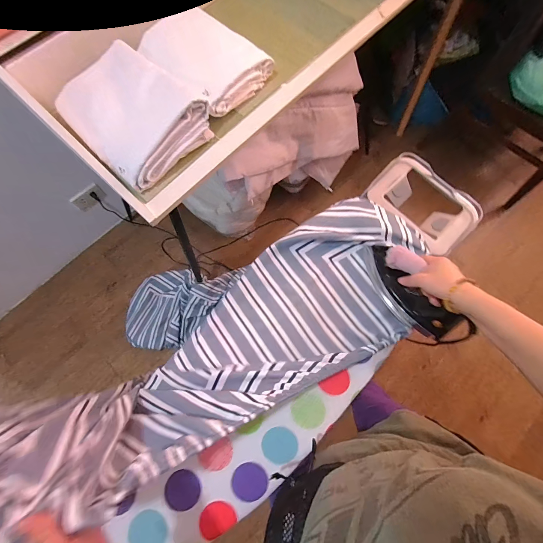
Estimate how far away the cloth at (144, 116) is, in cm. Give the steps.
Edges: (93, 63), (181, 159)
Real span ≈ 27.9 cm
Span in pixels = √((181 - 93)² + (159 - 63)²) = 130 px
Focal length ≈ 270 px
Depth = focal length · real span / span in pixels = 270 · 27.9 / 130 = 57.9 cm
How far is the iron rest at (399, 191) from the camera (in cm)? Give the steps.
Edges: (384, 167), (466, 237)
Real span ≈ 26.6 cm
Span in pixels = √((466 - 384)² + (237 - 167)²) = 108 px
Depth = focal length · real span / span in pixels = 270 · 26.6 / 108 = 66.5 cm
